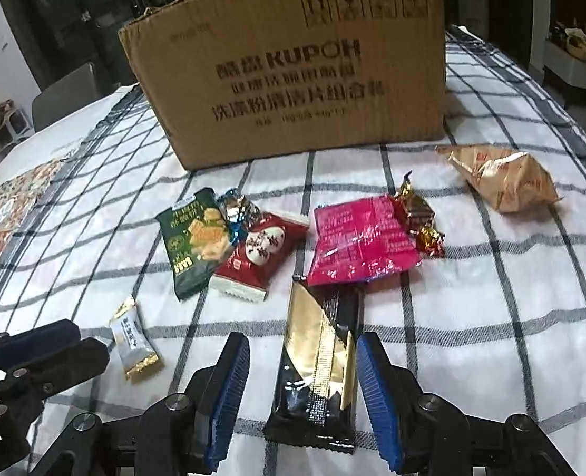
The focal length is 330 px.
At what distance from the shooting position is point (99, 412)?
15.2 centimetres

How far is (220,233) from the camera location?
0.212 meters

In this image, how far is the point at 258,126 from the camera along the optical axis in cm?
25.0

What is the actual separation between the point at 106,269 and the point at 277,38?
218mm

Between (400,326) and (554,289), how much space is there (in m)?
0.097

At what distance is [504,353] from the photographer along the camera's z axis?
5.01 inches

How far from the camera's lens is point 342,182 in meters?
0.235

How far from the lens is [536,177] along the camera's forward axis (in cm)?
15.4

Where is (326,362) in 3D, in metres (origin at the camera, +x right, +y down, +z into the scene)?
(0.015, 0.057, 0.141)

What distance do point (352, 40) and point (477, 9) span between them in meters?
3.491

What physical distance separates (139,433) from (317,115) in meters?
0.234

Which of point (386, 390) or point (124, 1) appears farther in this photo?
point (124, 1)

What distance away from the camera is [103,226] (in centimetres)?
27.7

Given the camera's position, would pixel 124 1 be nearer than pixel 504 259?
No

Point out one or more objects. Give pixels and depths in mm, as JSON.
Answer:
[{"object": "open cardboard box", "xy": [298, 75], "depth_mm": 213}, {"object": "green cracker packet", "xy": [198, 244], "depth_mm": 210}, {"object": "white candy", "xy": [135, 339], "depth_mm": 175}, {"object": "tan wrapped snack", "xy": [509, 178], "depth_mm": 159}, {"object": "pink packet", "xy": [356, 239], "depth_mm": 162}]

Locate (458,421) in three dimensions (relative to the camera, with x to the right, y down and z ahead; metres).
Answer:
(0.041, 0.045, 0.063)

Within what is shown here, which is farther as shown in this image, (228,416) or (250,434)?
(250,434)

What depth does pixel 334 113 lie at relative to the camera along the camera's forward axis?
0.236m
